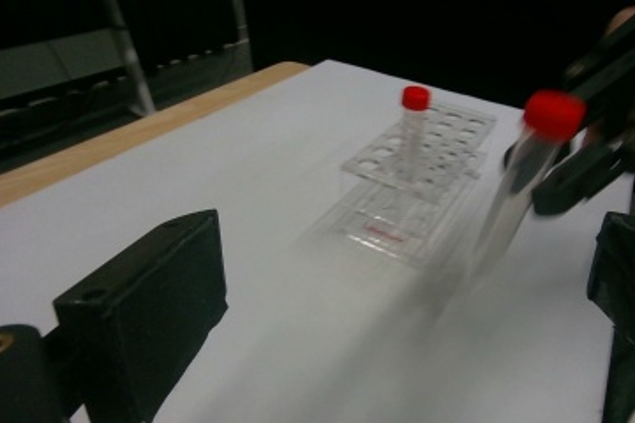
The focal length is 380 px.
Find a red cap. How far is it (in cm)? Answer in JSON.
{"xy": [556, 110], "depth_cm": 14.2}
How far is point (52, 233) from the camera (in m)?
0.327
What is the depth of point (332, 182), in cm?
40.3
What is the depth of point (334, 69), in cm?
65.0
